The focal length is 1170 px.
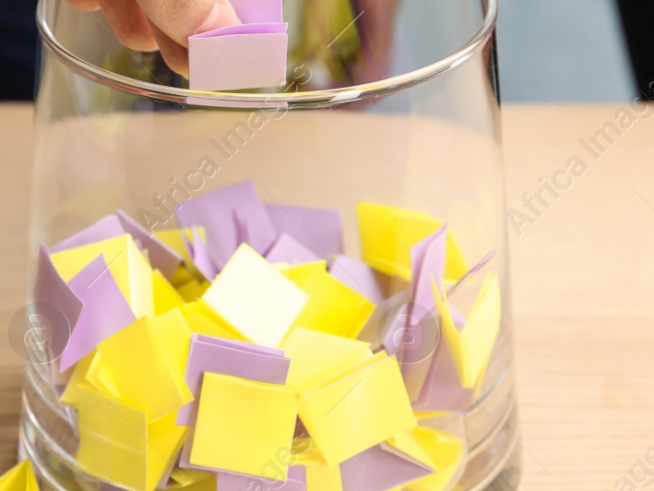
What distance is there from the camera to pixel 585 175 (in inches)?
28.8

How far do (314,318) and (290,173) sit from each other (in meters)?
0.06

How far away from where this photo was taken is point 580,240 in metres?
0.67

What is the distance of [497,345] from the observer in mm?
472

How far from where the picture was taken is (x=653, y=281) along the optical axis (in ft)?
2.12

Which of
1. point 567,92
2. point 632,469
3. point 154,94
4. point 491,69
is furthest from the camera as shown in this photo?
point 567,92

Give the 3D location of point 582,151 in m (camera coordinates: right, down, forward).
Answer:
(0.16, -0.06, 0.75)

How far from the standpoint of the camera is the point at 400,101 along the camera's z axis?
1.32 feet

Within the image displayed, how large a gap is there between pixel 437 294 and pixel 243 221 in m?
0.10

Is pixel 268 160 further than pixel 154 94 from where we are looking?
Yes

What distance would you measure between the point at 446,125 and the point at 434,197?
4cm

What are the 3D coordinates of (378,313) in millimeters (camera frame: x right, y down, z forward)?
(19, 25, 447)

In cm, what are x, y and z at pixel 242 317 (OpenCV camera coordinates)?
(-3, 3, 43)

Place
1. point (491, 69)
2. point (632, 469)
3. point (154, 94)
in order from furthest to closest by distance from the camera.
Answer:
point (632, 469)
point (491, 69)
point (154, 94)

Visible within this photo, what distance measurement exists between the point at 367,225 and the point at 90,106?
12 cm

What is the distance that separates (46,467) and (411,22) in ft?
0.80

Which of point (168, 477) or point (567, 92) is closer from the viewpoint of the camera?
point (168, 477)

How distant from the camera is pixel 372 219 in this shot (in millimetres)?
471

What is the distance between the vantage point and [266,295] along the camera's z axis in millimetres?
437

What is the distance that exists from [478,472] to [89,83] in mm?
215

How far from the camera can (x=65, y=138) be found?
0.44 meters

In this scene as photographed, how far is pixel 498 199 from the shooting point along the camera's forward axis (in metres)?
0.48
